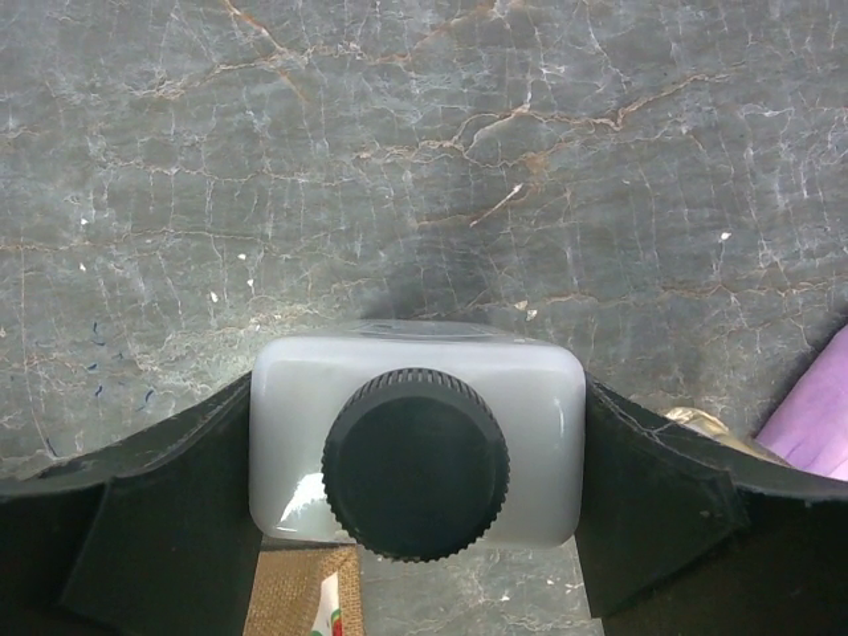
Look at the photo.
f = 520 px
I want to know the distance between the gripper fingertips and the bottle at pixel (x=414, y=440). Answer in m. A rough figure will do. 0.06
